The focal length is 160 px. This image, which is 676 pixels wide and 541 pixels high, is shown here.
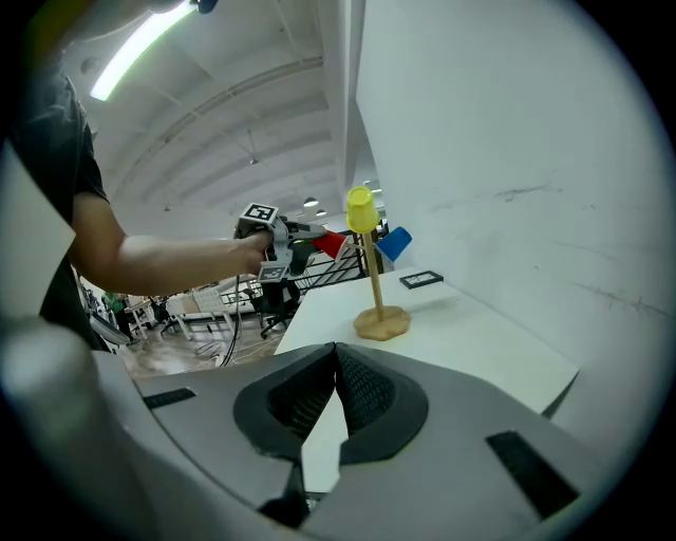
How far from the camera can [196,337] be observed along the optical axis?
205.9 centimetres

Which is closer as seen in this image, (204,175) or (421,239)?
(421,239)

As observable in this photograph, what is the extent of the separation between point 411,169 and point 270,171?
469.8 centimetres

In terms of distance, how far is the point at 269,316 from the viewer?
2.26 metres

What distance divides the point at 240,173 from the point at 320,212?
2631 mm

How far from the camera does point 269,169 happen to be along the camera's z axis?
153.73 inches

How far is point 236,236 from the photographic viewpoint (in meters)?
0.30

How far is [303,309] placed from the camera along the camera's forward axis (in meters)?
0.65

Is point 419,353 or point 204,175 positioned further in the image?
point 204,175

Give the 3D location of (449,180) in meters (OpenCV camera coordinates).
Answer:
(0.347, -0.269, 0.398)

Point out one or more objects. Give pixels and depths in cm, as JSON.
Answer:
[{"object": "tree", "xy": [372, 278], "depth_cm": 40.2}]

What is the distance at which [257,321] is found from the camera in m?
2.33

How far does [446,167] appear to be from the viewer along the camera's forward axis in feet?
1.28

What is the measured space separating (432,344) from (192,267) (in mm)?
478

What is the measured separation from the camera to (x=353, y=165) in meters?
2.55

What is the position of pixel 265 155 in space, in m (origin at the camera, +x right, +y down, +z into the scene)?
(-1.782, -2.763, 3.303)

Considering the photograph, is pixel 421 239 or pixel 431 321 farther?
pixel 421 239

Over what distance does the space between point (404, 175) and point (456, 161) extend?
39.8 cm
